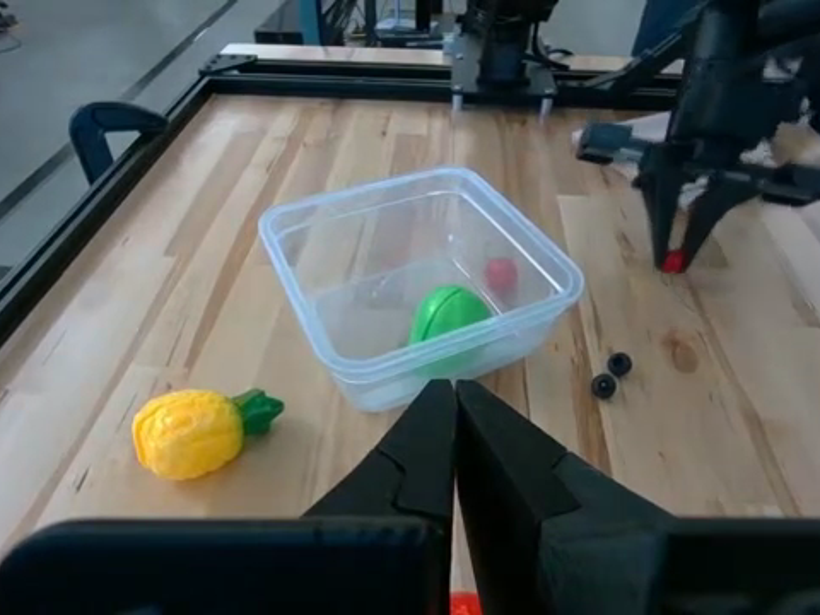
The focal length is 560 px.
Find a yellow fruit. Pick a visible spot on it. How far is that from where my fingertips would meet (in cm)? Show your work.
Where the fingertips would meet: pixel (463, 409), depth ≈ 11.0 cm
Yellow fruit: pixel (190, 433), depth ≈ 28.9 cm
Ahead = object depth − fingertip depth = 28.9 − 11.0 = 17.9 cm
Right of the fingertips ≈ -12.6 cm
Down from the fingertips ≈ 4.4 cm
Straight-line distance = √(ahead² + right² + down²) = √(17.9² + (-12.6)² + 4.4²) = 22.3 cm
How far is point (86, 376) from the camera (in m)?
0.362
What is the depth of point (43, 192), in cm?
230.6
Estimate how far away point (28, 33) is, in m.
3.788
